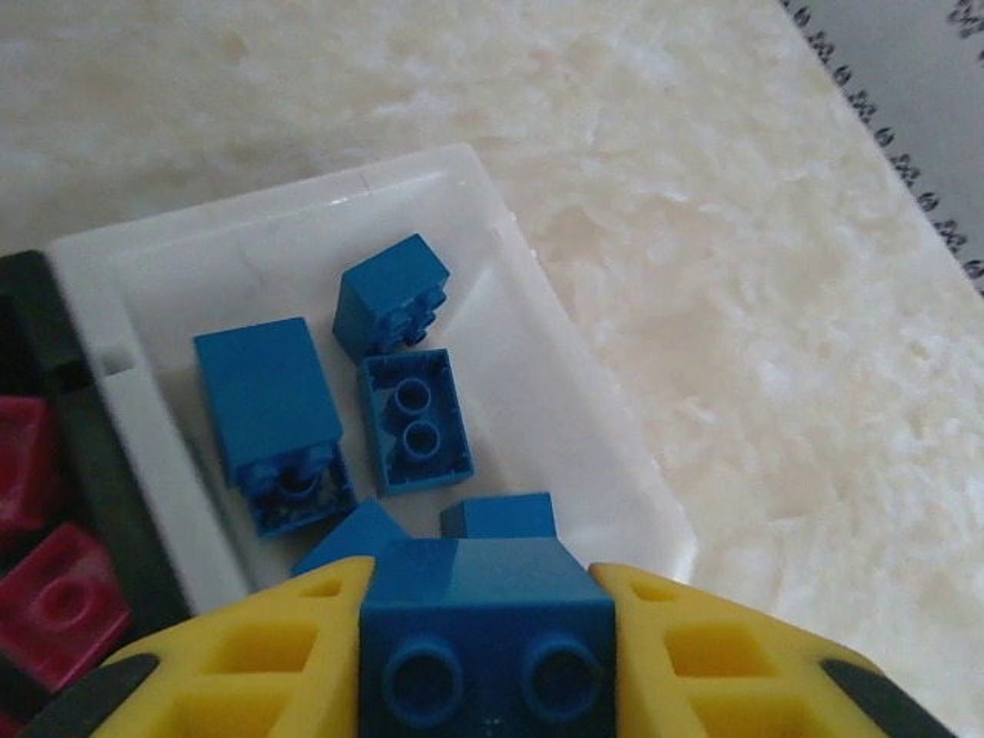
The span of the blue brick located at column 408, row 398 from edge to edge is 3.3 cm.
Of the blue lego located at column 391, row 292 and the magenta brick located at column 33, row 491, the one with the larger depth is the blue lego.
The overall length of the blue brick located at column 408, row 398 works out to 4.9 cm.
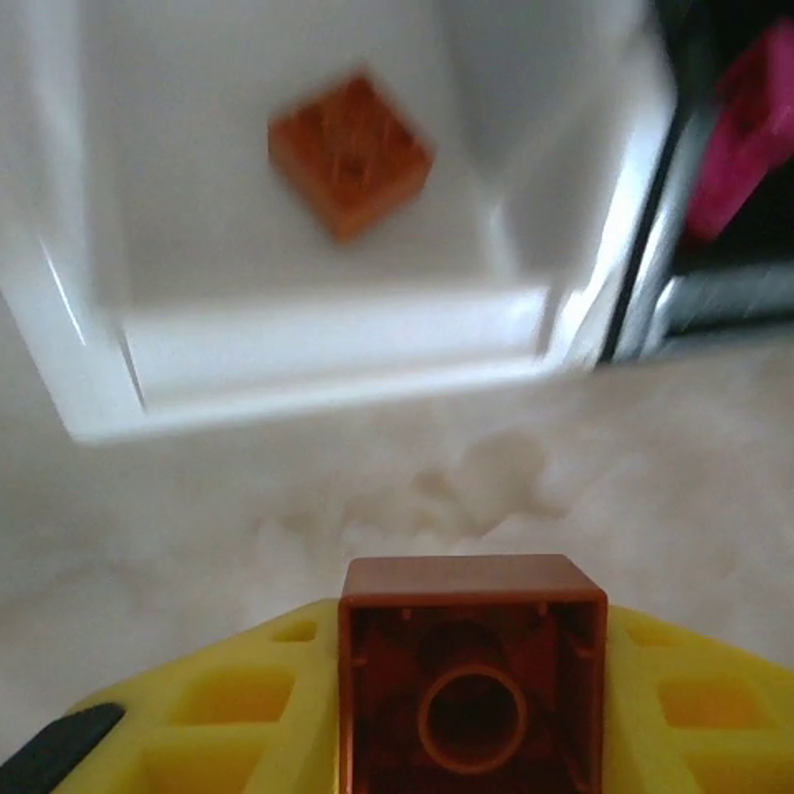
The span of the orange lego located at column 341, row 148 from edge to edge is 3.3 cm.
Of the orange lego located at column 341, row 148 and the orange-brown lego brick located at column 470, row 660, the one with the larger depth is the orange lego.
